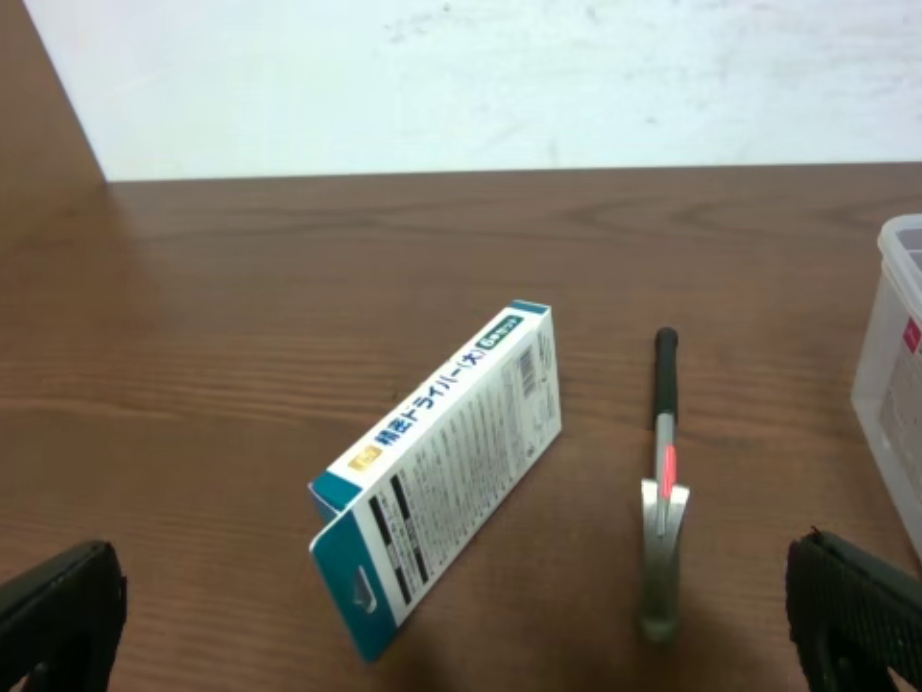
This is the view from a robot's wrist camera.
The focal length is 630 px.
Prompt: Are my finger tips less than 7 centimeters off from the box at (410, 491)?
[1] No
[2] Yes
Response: 1

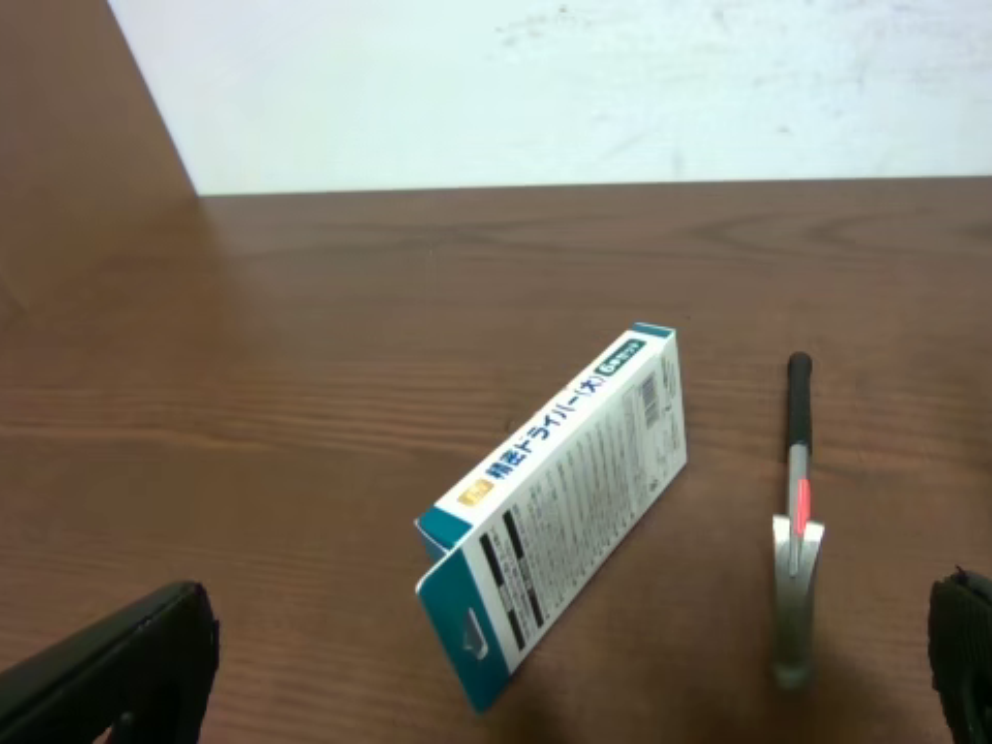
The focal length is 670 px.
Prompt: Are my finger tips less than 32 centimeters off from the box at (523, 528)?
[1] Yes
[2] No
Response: 1

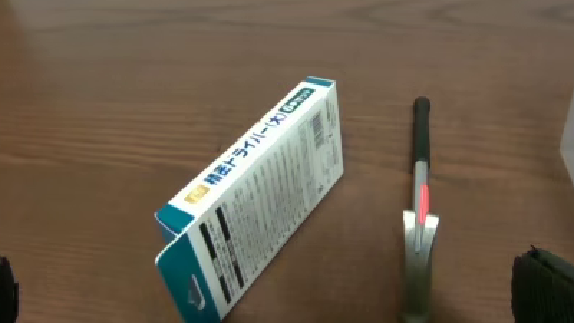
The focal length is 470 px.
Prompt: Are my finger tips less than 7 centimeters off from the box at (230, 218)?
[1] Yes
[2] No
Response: 2

